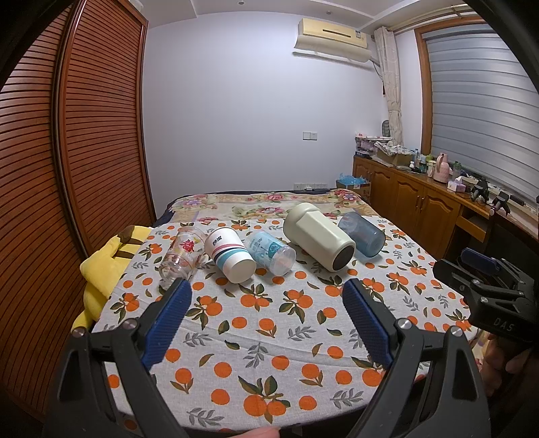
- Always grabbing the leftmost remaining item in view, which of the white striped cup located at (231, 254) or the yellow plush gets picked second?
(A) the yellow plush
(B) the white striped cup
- B
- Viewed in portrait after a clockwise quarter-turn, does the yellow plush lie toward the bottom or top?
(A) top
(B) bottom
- A
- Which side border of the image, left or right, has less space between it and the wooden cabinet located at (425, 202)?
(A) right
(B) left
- A
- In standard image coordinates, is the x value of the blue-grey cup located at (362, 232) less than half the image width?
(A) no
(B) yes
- A
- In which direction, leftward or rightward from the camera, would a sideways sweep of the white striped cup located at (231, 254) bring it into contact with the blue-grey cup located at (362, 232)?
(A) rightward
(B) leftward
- A
